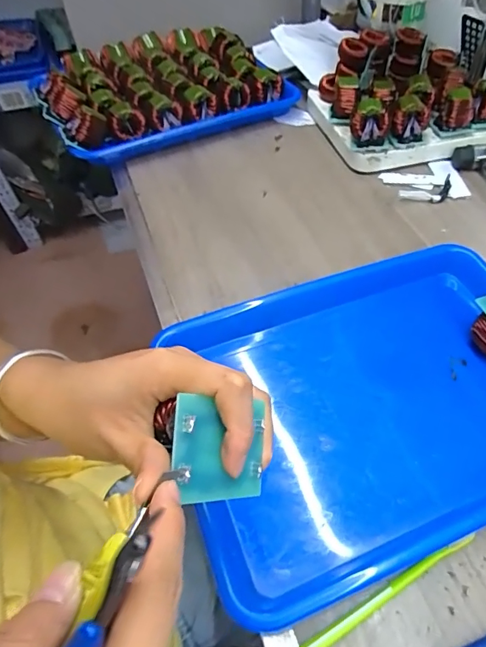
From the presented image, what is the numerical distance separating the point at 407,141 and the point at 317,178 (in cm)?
12.4

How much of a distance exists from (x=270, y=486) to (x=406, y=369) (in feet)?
0.525

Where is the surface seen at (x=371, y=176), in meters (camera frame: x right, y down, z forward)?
(0.176, -0.192, 0.584)

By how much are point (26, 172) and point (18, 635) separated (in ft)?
5.701

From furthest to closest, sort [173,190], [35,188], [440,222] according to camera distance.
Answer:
[35,188] → [173,190] → [440,222]

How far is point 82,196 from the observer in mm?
1743

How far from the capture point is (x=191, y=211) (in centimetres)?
55.3

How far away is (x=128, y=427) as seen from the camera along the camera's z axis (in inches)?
7.99

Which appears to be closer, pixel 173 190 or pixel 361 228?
pixel 361 228

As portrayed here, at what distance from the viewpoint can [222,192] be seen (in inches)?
22.84

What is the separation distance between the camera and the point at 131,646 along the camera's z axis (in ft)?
0.381

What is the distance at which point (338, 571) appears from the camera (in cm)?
26.8

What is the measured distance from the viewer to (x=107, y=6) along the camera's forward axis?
3.647 feet

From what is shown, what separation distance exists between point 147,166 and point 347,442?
0.458 meters

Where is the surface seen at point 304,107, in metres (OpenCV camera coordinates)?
(0.108, -0.342, 0.738)

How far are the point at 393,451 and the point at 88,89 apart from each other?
2.046ft

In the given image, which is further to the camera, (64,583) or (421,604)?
(421,604)

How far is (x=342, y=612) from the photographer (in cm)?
25.7

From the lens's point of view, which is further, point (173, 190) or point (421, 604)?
point (173, 190)

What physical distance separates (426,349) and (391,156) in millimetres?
309

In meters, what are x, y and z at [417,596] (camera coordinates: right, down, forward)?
(0.115, 0.179, 0.256)

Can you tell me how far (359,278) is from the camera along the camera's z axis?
1.394 feet

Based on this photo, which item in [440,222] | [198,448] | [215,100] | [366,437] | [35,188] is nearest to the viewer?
[198,448]
